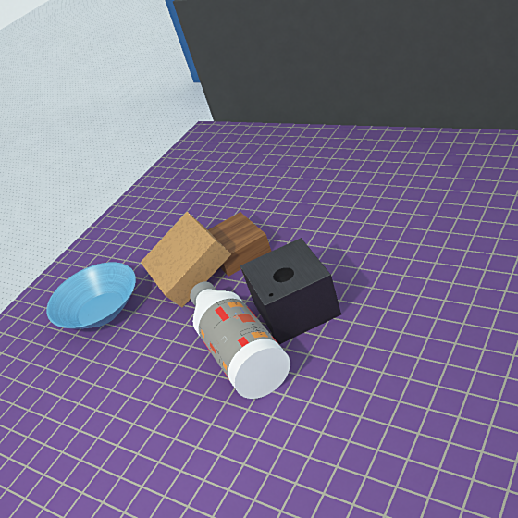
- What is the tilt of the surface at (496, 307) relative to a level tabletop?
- ~0°
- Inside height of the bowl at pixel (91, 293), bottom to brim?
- ~28 millimeters
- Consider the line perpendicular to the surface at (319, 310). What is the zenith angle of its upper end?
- ~90°
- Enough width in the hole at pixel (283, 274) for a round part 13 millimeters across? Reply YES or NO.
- YES
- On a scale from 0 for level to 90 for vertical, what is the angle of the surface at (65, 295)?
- ~48°
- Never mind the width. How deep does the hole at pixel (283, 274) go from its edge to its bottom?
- ~11 millimeters
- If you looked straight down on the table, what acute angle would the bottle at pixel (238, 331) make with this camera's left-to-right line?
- ~62°
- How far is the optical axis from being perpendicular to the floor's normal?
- ~37°
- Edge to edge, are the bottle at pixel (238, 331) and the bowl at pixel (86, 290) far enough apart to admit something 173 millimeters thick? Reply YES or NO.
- NO
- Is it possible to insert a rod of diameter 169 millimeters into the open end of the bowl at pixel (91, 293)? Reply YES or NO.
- NO
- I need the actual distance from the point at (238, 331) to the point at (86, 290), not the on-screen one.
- ~284 millimeters
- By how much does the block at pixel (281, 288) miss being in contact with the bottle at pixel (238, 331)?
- ~8 millimeters
